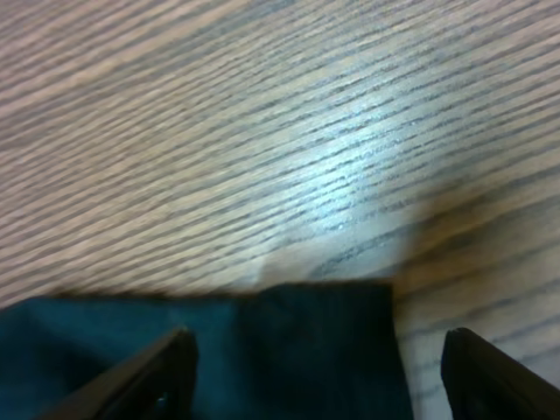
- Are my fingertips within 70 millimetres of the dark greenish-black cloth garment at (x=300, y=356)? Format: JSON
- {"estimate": true}
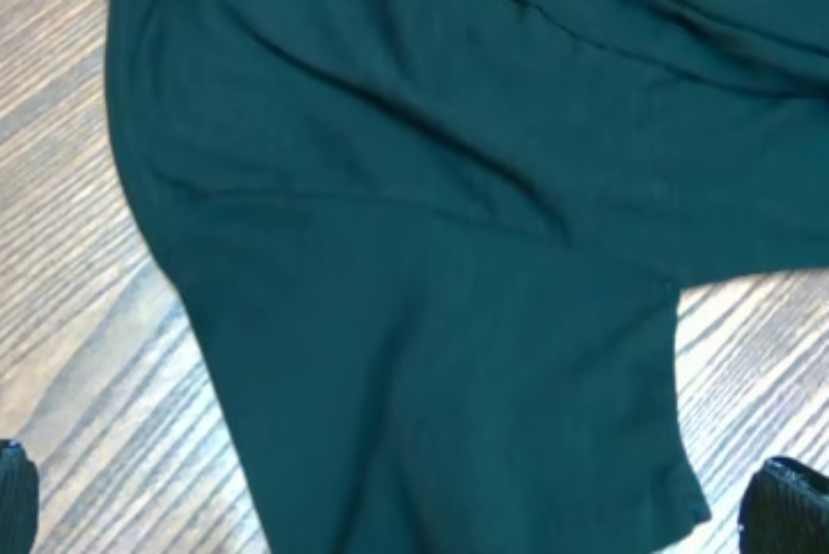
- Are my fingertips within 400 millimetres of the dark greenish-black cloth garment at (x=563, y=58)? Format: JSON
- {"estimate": true}
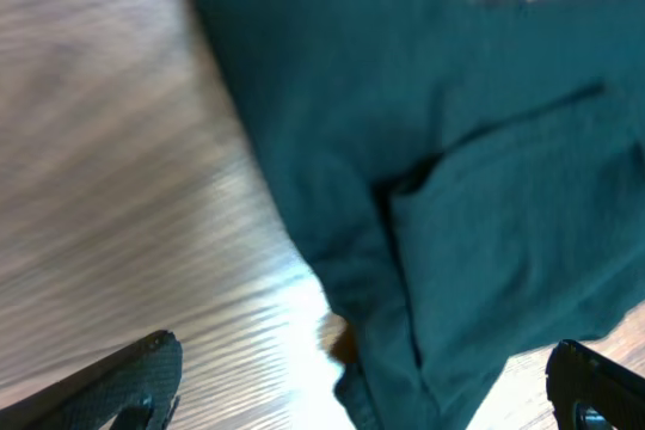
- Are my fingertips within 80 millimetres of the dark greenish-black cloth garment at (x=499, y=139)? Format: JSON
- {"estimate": false}
